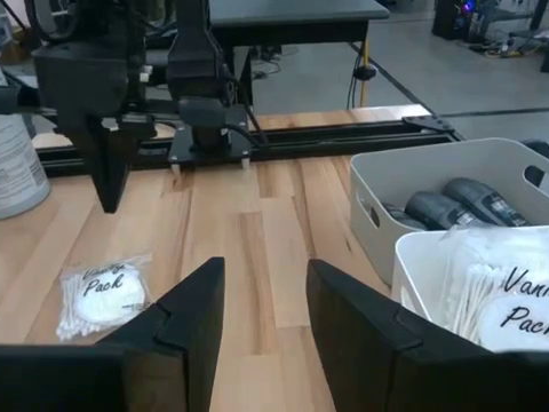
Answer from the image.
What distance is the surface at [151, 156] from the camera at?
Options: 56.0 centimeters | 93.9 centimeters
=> 56.0 centimeters
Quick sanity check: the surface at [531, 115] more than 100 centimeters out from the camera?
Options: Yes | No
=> Yes
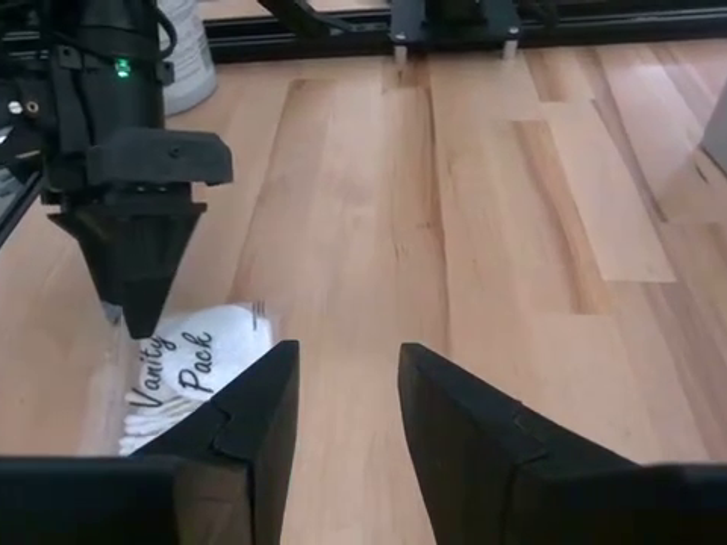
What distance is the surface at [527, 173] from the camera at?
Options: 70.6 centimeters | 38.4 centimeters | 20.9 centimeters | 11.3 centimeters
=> 38.4 centimeters
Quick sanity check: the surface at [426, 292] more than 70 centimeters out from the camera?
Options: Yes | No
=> No
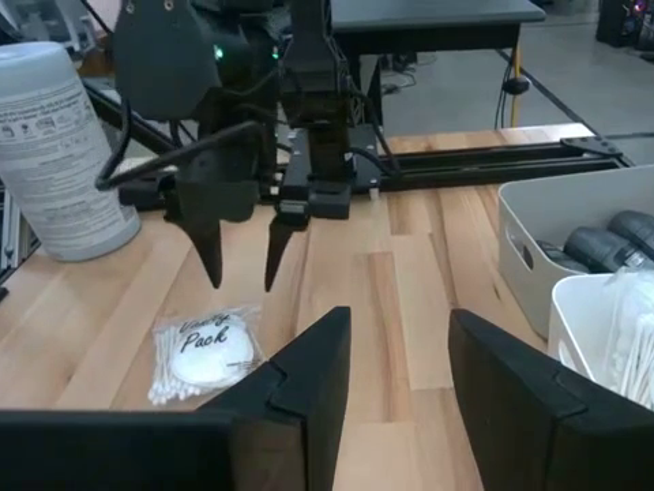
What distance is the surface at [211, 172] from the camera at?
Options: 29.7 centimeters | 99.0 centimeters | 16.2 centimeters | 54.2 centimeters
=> 29.7 centimeters
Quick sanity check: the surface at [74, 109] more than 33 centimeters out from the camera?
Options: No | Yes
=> Yes
